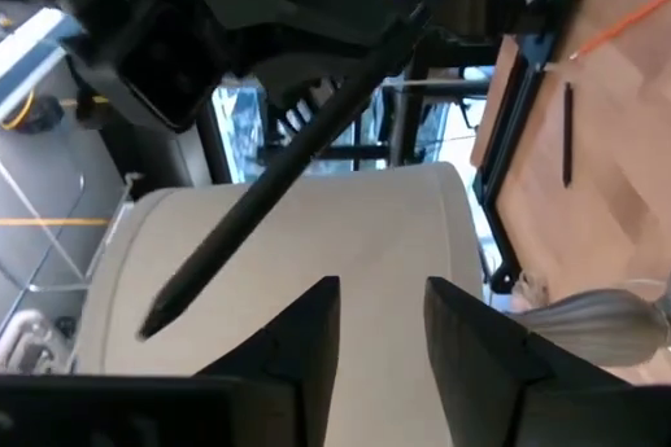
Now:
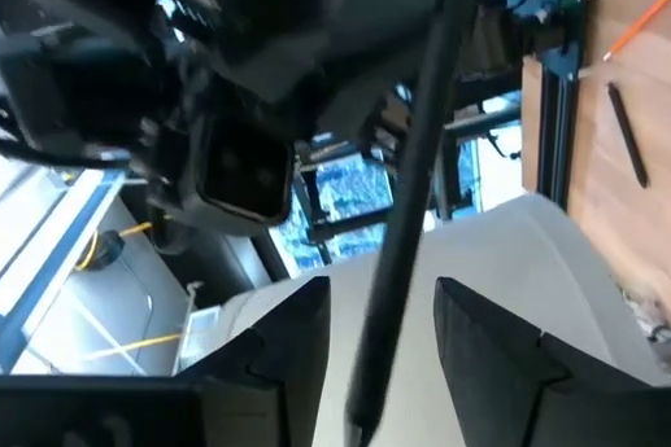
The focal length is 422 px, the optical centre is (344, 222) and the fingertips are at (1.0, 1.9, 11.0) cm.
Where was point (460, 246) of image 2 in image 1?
[364, 197]
